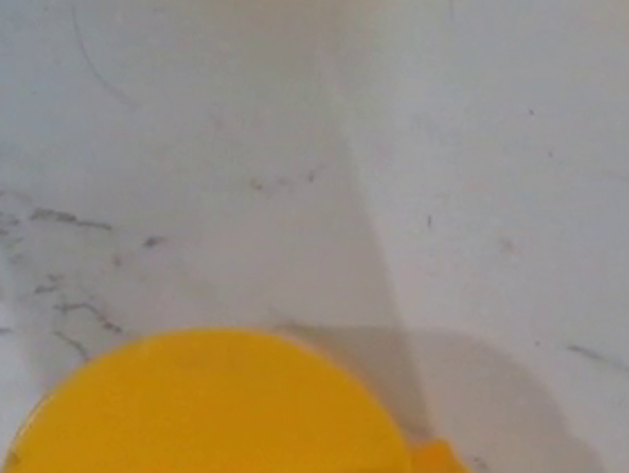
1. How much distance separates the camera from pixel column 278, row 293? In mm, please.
106
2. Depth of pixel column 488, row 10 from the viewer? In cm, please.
10.8
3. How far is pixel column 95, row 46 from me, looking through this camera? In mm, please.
110
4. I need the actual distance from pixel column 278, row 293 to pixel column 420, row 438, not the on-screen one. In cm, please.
2.4
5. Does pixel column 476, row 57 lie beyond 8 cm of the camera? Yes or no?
Yes
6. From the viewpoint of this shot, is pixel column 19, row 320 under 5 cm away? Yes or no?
No
